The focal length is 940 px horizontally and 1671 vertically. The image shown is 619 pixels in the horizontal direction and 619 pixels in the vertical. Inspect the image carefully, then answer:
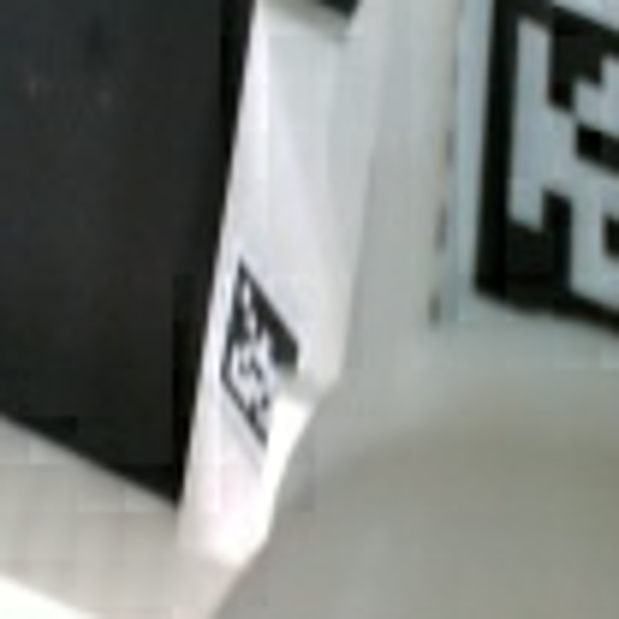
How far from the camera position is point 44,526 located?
0.225 m

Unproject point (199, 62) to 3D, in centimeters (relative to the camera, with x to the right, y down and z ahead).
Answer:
(-2.4, -3.0, 20.7)

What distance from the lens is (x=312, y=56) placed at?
19.0cm

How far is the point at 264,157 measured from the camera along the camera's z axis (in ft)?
0.639

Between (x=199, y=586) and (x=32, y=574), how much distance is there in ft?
0.121

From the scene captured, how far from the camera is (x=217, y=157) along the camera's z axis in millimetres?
213

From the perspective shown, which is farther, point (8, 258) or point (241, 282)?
point (8, 258)

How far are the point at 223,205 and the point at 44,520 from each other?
0.191 ft

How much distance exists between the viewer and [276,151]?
0.193 meters

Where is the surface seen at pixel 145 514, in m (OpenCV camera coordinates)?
(-0.039, 0.028, 0.235)

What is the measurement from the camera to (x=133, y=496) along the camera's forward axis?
9.33 inches

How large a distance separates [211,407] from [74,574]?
3.7 cm

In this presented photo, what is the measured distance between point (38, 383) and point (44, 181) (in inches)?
1.22

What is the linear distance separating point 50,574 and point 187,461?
3.3 centimetres

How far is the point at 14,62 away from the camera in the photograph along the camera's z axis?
0.212 m

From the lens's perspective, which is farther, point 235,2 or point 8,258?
point 8,258

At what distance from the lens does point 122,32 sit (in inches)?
8.15

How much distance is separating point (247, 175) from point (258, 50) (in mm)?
15

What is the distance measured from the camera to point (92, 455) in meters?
0.239

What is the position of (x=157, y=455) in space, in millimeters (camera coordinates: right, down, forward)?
(-37, 20, 238)
